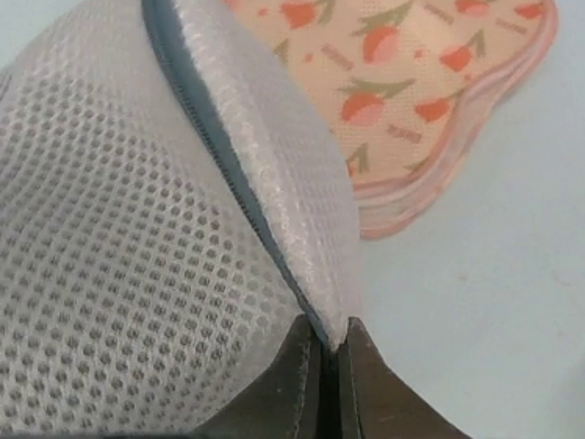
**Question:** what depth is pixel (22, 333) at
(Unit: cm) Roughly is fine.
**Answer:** 14 cm

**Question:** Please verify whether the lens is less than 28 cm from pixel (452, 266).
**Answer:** no

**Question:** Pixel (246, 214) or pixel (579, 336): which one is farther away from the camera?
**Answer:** pixel (579, 336)

